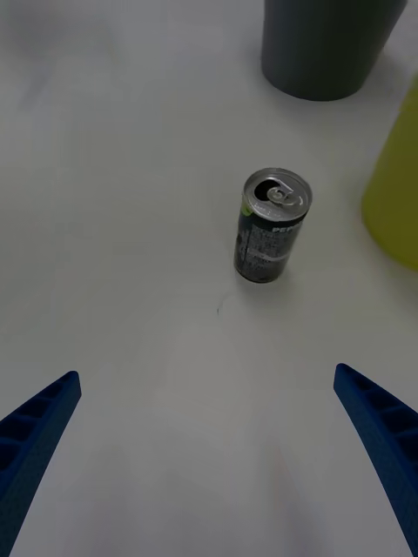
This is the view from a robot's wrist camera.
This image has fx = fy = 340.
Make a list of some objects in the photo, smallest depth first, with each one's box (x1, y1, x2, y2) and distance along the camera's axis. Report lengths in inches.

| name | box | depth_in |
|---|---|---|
| black soda can | [234, 168, 313, 283] | 10.0 |
| yellow-green container | [362, 76, 418, 270] | 12.6 |
| dark gray bucket | [261, 0, 407, 101] | 16.3 |

